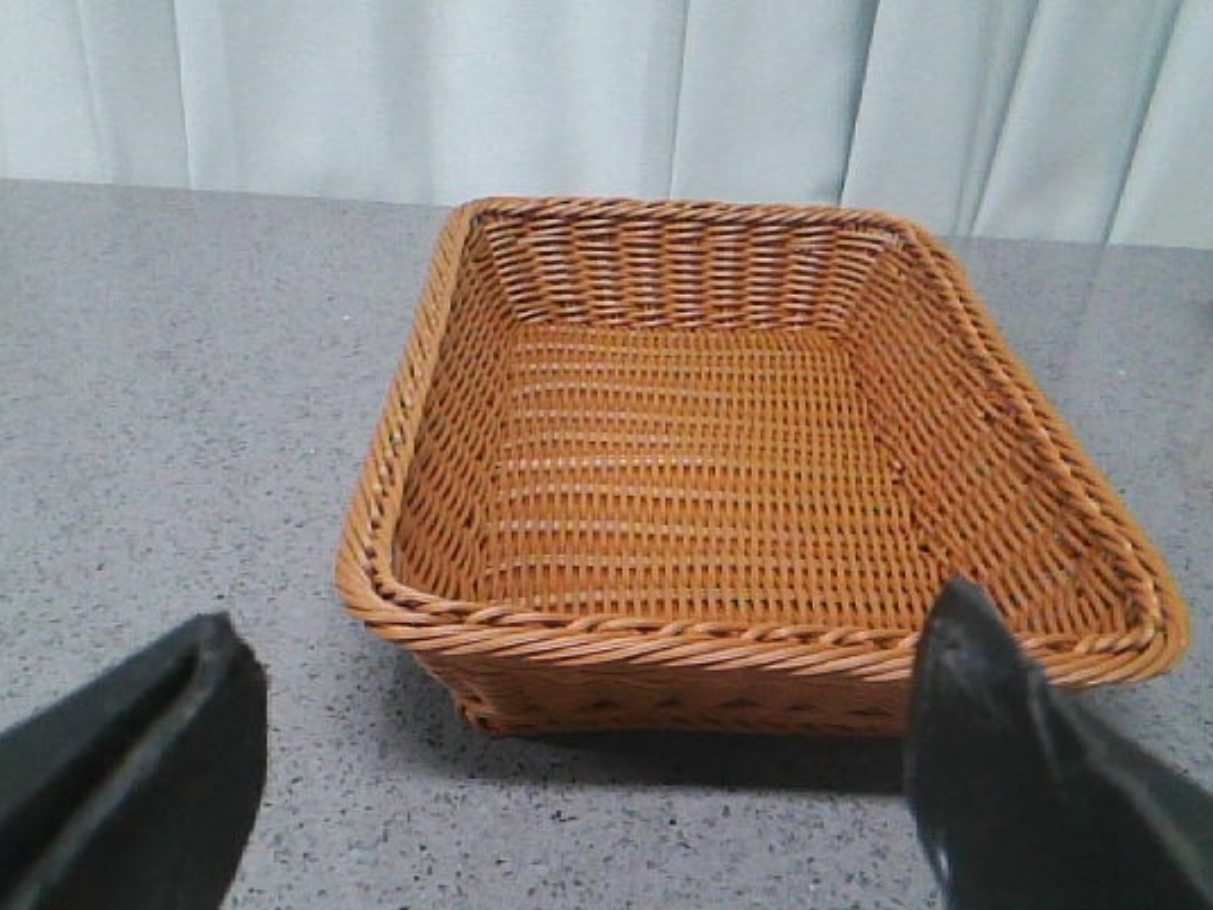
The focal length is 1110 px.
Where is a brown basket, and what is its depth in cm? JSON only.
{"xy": [747, 644], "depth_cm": 29.0}
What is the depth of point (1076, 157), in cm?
73.9
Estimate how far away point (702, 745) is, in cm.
34.7
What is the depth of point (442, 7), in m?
0.683
